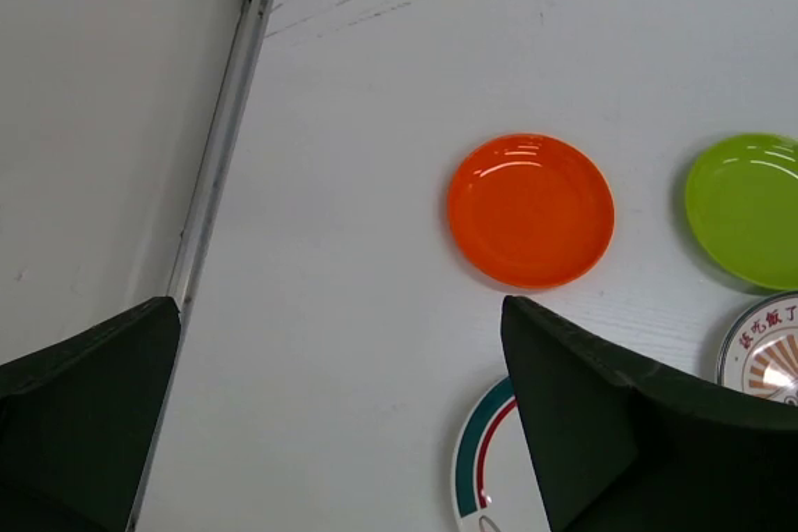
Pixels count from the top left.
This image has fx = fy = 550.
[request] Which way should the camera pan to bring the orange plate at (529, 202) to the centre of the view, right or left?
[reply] right
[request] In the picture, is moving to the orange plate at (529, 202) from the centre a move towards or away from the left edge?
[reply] away from
